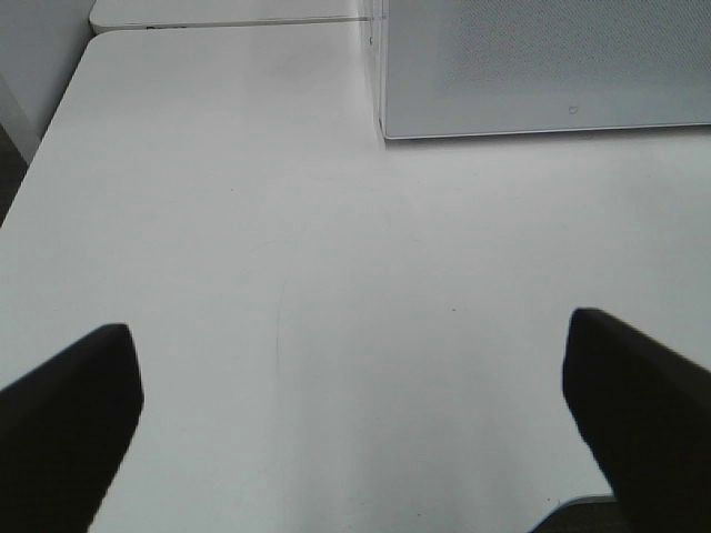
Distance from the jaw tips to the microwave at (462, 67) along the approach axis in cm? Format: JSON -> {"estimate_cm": 39.2}
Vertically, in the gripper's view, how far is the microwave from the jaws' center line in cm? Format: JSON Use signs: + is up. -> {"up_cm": 4.5}
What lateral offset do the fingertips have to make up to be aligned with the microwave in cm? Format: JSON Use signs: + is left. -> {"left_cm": -9.9}
